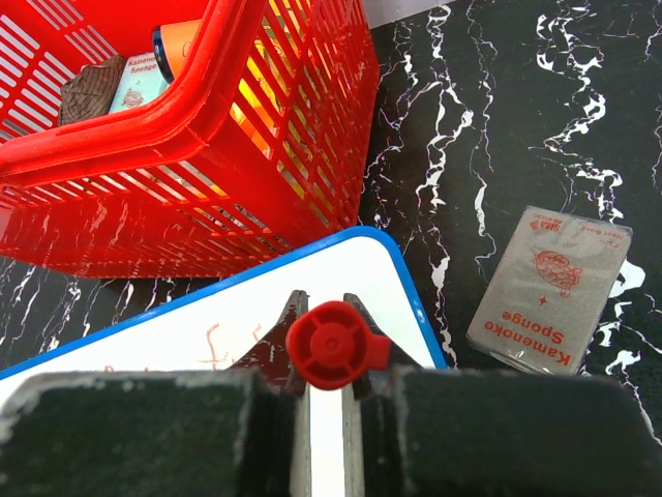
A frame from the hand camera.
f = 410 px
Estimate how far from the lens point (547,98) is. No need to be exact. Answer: Its depth is about 14 inches.
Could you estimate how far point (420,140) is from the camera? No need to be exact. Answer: Approximately 16 inches.
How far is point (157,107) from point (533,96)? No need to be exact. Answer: It comes to 14 inches.
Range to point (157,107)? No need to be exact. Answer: Somewhere near 6 inches.
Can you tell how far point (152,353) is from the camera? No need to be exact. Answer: About 10 inches from the camera.
